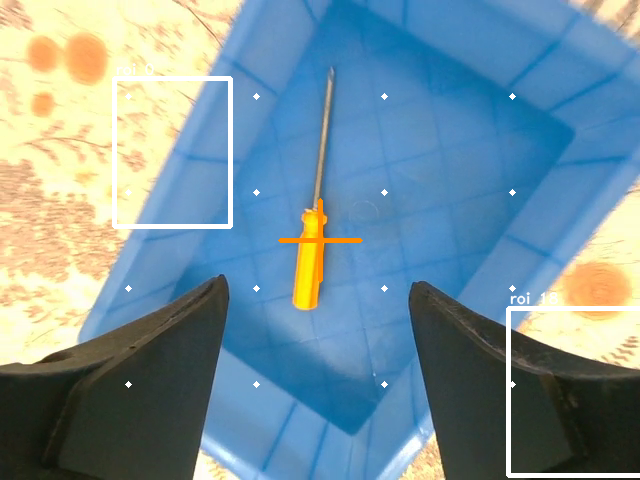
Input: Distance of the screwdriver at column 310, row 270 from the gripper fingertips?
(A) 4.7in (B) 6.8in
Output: A
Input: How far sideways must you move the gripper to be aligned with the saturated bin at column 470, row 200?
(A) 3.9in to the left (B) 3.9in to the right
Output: B
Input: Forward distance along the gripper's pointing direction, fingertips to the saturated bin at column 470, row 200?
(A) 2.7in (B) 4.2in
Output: B
